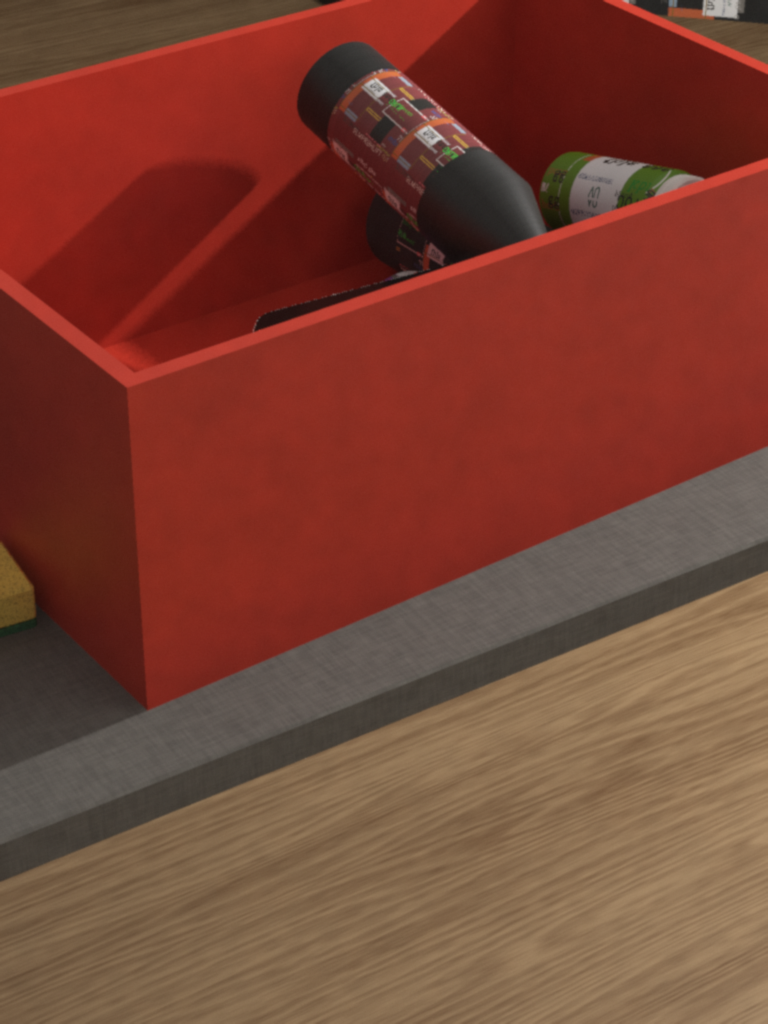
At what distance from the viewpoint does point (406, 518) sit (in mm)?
1408

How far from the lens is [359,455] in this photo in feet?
4.46

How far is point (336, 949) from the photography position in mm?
2325

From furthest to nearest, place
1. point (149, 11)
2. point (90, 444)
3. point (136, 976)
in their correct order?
point (149, 11), point (136, 976), point (90, 444)

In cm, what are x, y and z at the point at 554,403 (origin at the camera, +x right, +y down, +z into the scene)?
(10.8, -6.9, 144.3)

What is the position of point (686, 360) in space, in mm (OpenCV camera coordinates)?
(199, -100, 1503)

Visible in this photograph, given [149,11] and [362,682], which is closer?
[362,682]

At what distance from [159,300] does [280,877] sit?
88.7 centimetres

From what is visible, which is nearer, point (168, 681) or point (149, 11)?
point (168, 681)

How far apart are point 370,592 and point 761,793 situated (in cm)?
122.2

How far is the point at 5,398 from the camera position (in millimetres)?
1369

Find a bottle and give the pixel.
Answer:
[416,154]

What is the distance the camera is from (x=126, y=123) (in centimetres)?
162.7

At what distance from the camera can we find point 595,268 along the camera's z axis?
140.9cm

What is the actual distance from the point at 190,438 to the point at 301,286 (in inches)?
21.24

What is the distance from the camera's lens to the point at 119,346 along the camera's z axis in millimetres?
1709

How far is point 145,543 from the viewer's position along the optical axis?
1.29 meters

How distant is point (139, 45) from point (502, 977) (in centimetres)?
253.6
